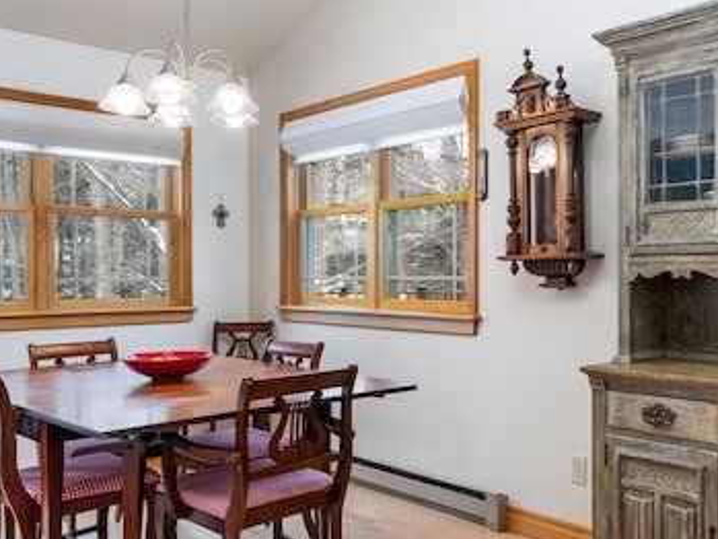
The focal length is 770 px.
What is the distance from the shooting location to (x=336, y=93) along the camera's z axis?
15.1 ft

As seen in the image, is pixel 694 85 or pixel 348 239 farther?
pixel 348 239

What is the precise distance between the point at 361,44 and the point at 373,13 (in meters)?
0.19

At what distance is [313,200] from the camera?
4.99 m

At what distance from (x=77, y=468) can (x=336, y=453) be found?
965 millimetres

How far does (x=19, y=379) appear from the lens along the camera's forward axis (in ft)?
10.6

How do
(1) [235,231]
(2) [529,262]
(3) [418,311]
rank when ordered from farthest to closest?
(1) [235,231]
(3) [418,311]
(2) [529,262]

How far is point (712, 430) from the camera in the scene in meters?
2.28

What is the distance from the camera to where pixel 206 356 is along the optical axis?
129 inches

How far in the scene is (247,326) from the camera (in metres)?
5.02

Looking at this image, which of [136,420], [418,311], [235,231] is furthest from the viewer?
[235,231]

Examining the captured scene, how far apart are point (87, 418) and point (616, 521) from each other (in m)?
1.72

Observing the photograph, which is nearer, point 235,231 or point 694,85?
point 694,85

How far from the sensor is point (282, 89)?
5.05 m

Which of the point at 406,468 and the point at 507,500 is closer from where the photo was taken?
the point at 507,500

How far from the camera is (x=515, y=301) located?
3.52 meters

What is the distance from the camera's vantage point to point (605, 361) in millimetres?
3088

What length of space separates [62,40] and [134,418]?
9.94 ft

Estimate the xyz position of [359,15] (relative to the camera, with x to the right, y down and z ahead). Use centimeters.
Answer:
(1, -144, 443)

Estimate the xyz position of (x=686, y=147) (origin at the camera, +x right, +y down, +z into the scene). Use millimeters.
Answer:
(1101, -413, 2490)

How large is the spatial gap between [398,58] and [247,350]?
214 cm

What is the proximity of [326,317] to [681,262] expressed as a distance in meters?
2.59

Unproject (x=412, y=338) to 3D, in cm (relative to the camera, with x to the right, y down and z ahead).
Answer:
(29, 37, 413)
